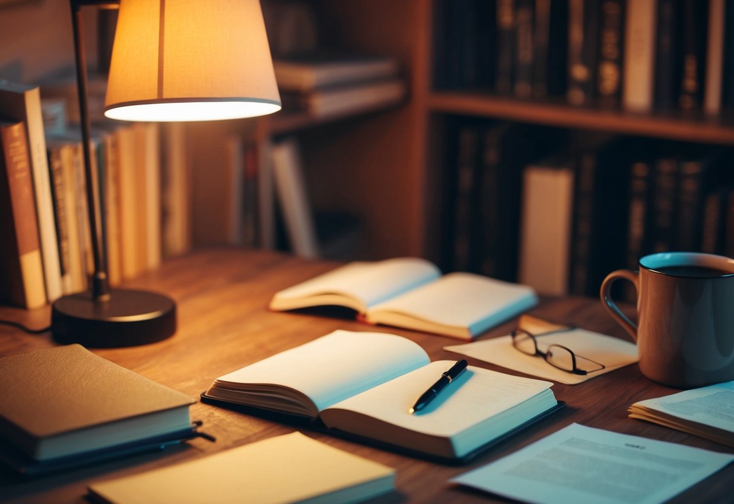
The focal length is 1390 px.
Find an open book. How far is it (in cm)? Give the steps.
Location: (386, 395)
Endpoints: (219, 378), (557, 407)
Apparent size = sqrt((557 - 219)**2 + (407 - 378)**2) = 339 px
Real size ~ 26.7 cm
Depth = focal length * real size / apparent size = 1390 * 26.7 / 339 = 109.5 cm
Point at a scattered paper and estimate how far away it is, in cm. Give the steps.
Location: (543, 368)
Endpoints: (444, 349), (636, 355)
Apparent size = sqrt((636 - 444)**2 + (355 - 349)**2) = 192 px
Real size ~ 17.1 cm
Depth = focal length * real size / apparent size = 1390 * 17.1 / 192 = 123.8 cm
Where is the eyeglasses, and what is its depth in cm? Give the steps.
Location: (554, 352)
Endpoints: (510, 334), (602, 369)
Apparent size = sqrt((602 - 510)**2 + (369 - 334)**2) = 98 px
Real size ~ 8.6 cm
Depth = focal length * real size / apparent size = 1390 * 8.6 / 98 = 122.0 cm
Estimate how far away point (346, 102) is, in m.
1.75
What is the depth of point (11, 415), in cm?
101.3
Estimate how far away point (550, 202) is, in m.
1.79
